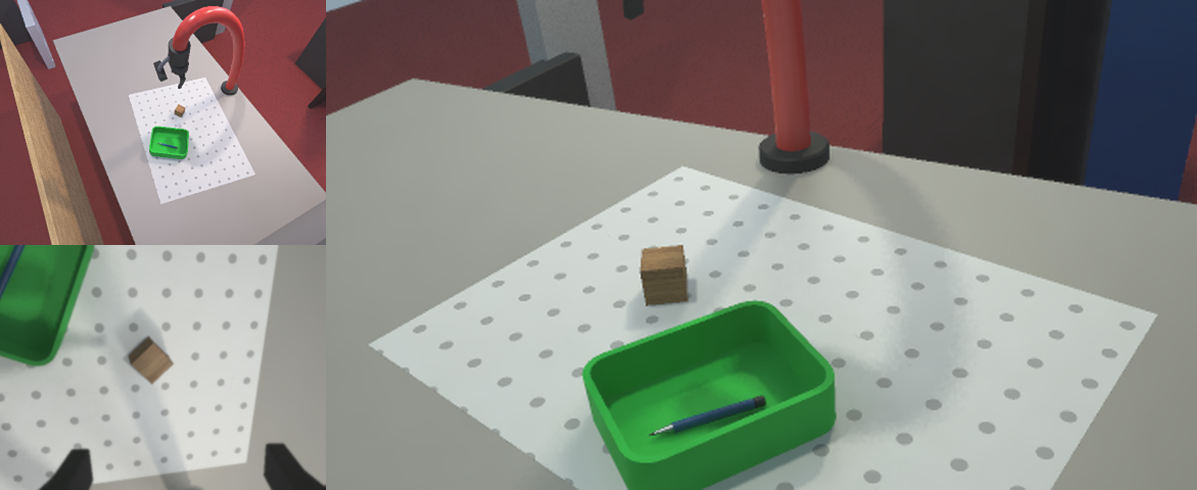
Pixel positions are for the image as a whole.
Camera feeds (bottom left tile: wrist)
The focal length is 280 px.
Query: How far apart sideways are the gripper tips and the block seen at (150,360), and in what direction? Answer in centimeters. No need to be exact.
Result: Left by 3 cm.
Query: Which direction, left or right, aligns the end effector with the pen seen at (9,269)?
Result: Left.
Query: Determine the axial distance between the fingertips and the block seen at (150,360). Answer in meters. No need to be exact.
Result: 0.27 m.
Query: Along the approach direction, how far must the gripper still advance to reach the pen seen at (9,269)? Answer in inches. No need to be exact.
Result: 10 in.
